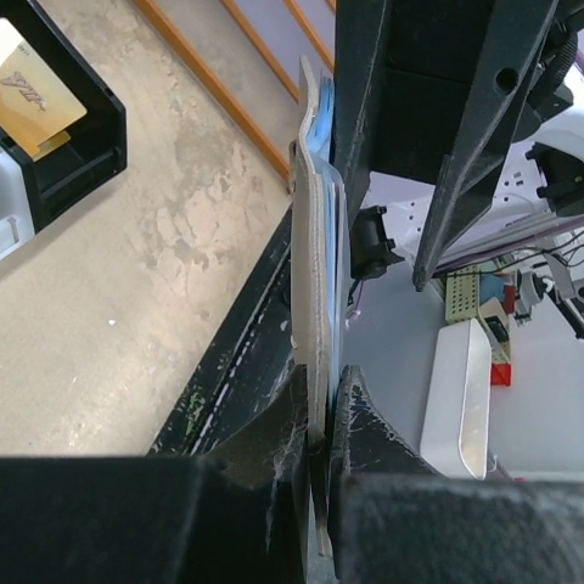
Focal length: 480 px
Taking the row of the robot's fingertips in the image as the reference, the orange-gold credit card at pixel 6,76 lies above it.
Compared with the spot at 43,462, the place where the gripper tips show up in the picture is higher.
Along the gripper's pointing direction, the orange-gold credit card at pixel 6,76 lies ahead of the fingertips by 12.0 inches.
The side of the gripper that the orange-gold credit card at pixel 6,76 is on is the left.
